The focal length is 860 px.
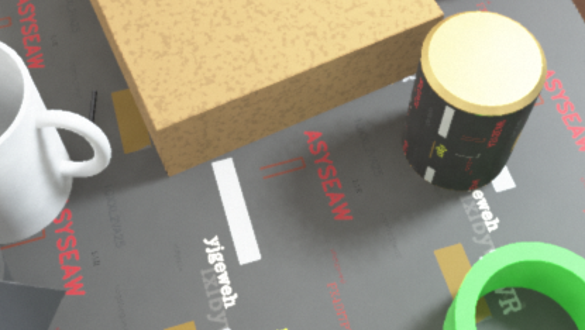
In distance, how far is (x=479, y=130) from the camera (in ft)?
1.651

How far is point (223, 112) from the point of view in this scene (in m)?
0.545

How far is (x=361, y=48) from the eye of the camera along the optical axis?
0.556 metres

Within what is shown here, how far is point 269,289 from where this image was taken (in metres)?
0.552

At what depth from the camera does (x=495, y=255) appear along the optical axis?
511mm

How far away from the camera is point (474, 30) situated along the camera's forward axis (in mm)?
509

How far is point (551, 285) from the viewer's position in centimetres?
53.6

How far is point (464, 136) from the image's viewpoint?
51.2 centimetres
